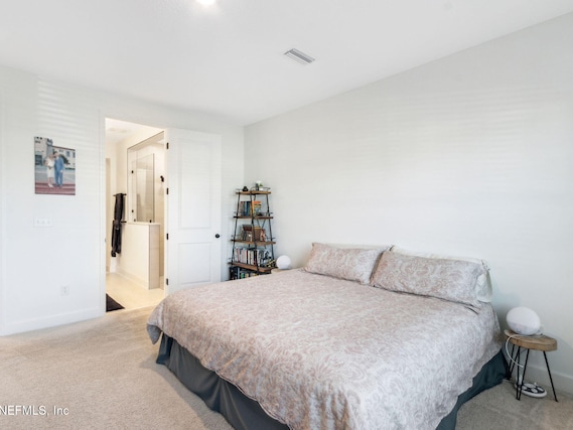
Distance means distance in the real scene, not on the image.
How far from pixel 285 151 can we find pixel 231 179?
1.03 m

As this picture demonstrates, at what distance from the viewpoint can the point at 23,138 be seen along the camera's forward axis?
9.76ft

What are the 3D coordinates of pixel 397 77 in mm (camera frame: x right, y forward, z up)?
(1084, 3052, 1354)

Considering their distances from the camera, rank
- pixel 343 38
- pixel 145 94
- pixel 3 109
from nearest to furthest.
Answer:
pixel 343 38
pixel 3 109
pixel 145 94

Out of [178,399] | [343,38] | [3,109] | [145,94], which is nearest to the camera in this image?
[178,399]

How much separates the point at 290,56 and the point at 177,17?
97cm

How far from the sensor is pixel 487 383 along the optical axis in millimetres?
2198

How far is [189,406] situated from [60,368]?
120cm

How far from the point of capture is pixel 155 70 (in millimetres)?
2930

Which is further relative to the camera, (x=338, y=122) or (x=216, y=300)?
(x=338, y=122)

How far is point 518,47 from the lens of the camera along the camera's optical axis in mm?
2374

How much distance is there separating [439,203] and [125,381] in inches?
114

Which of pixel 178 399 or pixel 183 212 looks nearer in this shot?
pixel 178 399

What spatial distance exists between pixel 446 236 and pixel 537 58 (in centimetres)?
146

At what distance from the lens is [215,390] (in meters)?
1.91

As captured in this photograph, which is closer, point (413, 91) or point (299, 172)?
point (413, 91)

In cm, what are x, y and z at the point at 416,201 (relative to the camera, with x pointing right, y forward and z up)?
(121, 292, 12)

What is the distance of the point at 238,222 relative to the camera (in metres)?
4.77

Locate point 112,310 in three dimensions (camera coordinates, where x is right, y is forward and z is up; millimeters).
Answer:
(-2124, 3707, -1165)

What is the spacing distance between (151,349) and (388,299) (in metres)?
2.07

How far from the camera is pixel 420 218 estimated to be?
2.89 metres

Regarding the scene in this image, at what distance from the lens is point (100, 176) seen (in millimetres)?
3455

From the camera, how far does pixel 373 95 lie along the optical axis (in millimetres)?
3259
